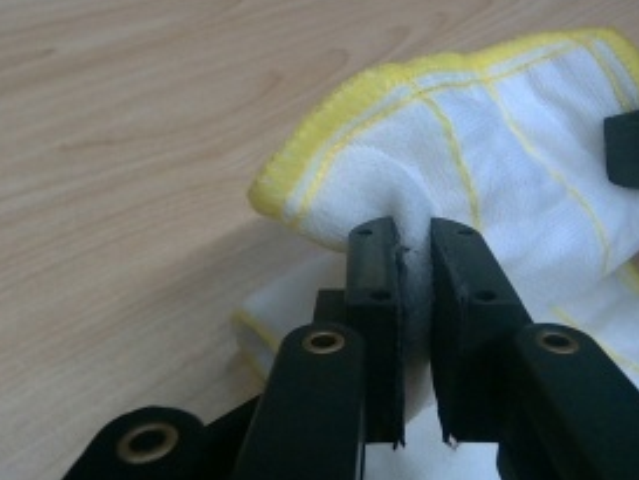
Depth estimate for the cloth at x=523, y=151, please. 0.121 metres
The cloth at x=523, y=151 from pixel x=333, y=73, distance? 0.145 metres
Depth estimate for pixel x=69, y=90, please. 0.213 metres
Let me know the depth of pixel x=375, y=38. 0.272 metres
